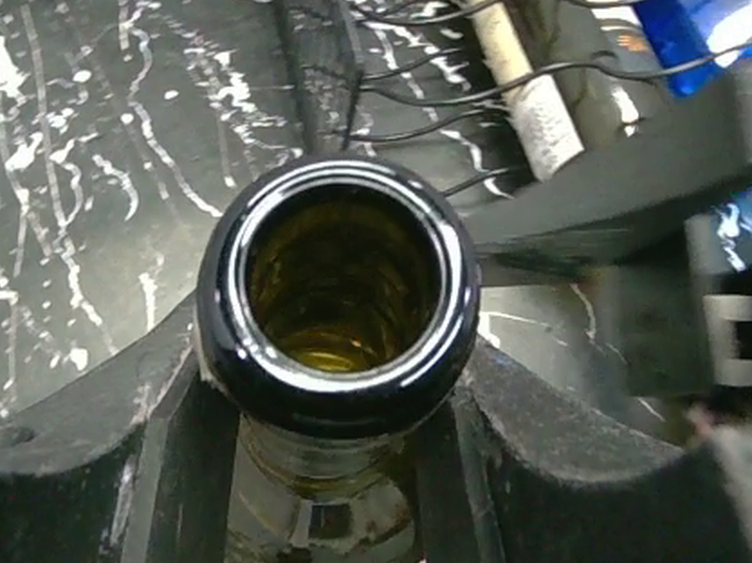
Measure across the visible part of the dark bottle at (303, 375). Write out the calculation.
Actual span ≈ 2.9 cm
Opposite edges: (208, 375), (457, 375)
Span in the image = 457 - 208 = 249 px
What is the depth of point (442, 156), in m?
0.424
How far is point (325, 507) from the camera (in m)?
0.147
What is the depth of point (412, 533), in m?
0.158
